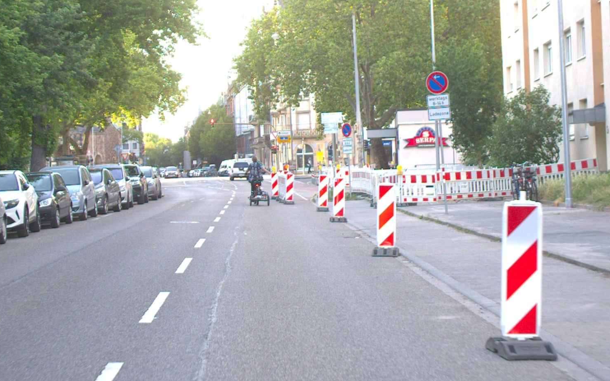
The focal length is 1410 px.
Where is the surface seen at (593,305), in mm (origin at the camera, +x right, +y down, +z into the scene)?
(2999, 1184, 14723)

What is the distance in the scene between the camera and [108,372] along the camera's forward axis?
1039cm

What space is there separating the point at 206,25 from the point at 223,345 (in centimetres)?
5057

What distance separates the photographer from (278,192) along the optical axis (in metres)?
51.7

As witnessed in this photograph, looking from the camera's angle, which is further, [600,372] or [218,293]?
[218,293]

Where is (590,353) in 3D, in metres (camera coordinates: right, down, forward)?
(2.26, 1.28, 11.26)

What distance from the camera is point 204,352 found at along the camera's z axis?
11.5m

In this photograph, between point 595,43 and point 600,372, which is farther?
point 595,43

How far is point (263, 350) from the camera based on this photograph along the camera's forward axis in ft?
38.3

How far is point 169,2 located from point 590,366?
52.5 m

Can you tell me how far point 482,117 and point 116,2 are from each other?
57.2ft

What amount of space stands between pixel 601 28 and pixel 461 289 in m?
32.3

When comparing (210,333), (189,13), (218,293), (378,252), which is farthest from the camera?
(189,13)

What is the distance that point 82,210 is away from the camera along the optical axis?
3848 cm

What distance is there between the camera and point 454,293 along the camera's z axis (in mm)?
16721

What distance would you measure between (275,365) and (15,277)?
9.05 m

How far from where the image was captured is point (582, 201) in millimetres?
36532

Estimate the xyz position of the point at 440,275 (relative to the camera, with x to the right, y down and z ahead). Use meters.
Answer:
(1.86, 1.17, 19.48)

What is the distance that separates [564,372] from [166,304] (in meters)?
6.01

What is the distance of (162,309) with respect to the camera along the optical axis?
1496 cm

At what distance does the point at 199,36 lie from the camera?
61662 mm

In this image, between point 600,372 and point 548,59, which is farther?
point 548,59

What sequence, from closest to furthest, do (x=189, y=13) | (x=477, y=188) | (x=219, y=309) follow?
1. (x=219, y=309)
2. (x=477, y=188)
3. (x=189, y=13)
